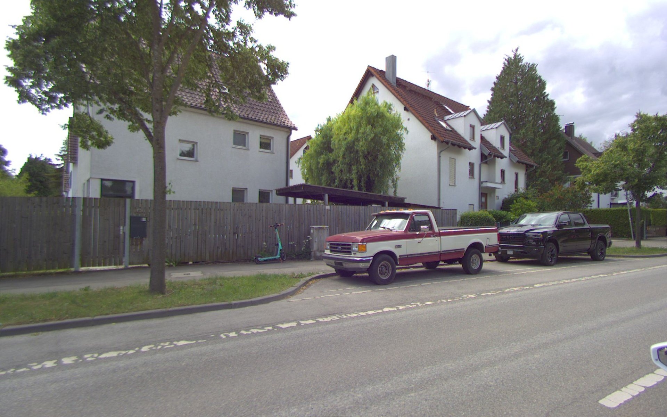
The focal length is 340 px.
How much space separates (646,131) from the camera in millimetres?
17182

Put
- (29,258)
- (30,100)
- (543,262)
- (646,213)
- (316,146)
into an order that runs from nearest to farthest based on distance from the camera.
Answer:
(30,100)
(29,258)
(543,262)
(316,146)
(646,213)

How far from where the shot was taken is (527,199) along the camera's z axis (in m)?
19.7

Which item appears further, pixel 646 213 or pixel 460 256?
pixel 646 213

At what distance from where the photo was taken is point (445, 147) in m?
20.9

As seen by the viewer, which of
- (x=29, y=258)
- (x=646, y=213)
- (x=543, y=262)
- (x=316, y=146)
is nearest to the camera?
(x=29, y=258)

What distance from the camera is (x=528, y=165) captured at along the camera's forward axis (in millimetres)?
32245

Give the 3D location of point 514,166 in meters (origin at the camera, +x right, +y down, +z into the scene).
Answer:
(14.13, -3.40, 27.03)

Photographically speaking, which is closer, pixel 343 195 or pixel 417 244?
pixel 417 244

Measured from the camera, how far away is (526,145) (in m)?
32.9

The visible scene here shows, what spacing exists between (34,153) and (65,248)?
3320 inches

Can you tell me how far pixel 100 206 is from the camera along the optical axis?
366 inches

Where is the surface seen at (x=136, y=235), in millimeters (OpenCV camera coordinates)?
(-5623, 654, 9610)

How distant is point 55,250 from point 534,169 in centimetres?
3555

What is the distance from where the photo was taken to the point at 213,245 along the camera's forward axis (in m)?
10.8

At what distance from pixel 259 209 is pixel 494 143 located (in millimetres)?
20007

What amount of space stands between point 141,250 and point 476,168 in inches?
809

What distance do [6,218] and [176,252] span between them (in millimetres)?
3899

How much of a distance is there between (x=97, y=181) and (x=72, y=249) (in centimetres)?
513

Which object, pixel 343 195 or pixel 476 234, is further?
pixel 343 195

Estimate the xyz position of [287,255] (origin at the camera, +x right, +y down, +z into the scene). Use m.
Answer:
(-1.68, 1.46, 11.78)

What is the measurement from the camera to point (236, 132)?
16.8m

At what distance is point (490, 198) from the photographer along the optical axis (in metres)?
24.9
